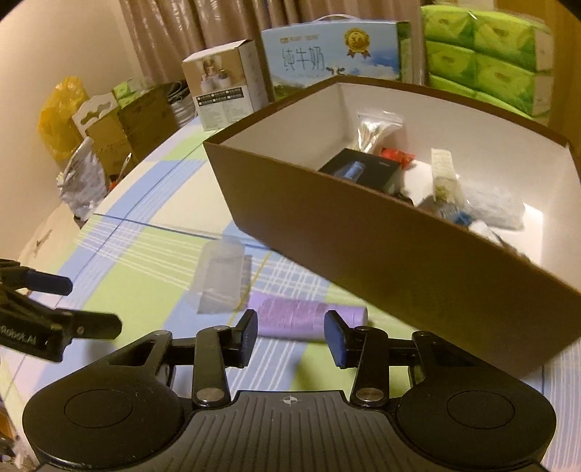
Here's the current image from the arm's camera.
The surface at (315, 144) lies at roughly 37 centimeters from the camera.
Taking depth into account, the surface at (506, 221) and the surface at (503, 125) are 12 centimeters apart.
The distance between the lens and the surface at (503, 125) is 22 centimeters.
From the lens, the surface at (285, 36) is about 40 centimeters away.
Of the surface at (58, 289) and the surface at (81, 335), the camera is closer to the surface at (81, 335).
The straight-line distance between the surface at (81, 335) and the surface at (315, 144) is 36 centimeters.
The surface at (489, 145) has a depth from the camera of 25 centimeters.
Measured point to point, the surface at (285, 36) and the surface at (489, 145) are 41 centimeters apart.
